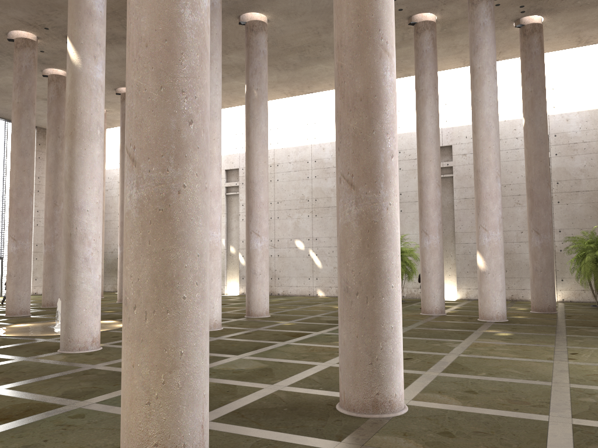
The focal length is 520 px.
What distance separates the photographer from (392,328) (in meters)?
6.22

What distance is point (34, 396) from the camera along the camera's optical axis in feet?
23.6

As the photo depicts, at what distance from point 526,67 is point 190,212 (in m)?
17.5

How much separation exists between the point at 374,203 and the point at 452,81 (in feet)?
68.5

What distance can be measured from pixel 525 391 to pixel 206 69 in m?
5.99

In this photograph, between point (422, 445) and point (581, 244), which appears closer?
point (422, 445)

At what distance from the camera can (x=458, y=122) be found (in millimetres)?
24738

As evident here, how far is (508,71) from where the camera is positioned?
2403 cm

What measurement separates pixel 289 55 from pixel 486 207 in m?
10.8

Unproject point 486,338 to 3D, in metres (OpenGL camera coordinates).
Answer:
(4.42, -2.69, -12.20)

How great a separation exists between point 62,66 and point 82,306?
51.8ft

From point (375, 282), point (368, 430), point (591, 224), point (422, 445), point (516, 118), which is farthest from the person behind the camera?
point (516, 118)

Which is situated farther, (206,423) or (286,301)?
(286,301)

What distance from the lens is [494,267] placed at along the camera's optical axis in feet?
51.1

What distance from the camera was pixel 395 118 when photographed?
21.5 ft

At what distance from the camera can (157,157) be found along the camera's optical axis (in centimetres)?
464

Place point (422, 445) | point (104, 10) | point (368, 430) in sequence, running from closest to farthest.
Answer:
point (422, 445), point (368, 430), point (104, 10)

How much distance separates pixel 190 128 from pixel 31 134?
17.2m

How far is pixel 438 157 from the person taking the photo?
59.0 feet

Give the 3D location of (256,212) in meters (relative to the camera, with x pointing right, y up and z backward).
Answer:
(-1.44, 0.41, -17.58)

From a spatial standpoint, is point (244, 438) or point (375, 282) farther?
point (375, 282)

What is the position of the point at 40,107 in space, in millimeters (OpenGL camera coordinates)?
(-14221, 6429, -28437)

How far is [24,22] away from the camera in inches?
730
